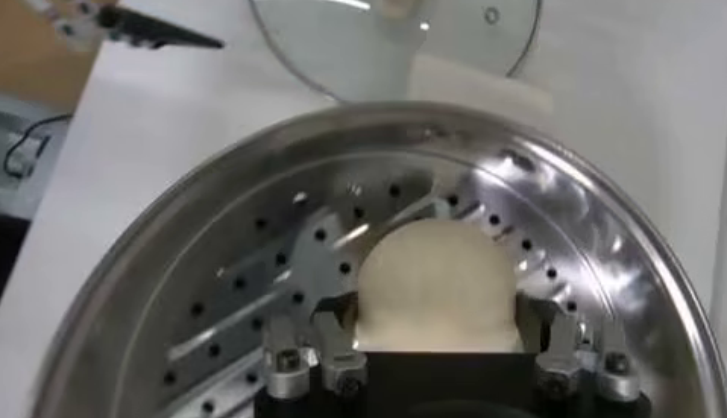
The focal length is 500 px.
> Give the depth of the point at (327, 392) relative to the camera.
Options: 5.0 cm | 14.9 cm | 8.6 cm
14.9 cm
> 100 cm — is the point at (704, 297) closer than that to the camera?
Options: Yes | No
Yes
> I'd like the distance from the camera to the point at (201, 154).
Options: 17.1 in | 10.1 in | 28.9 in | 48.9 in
17.1 in
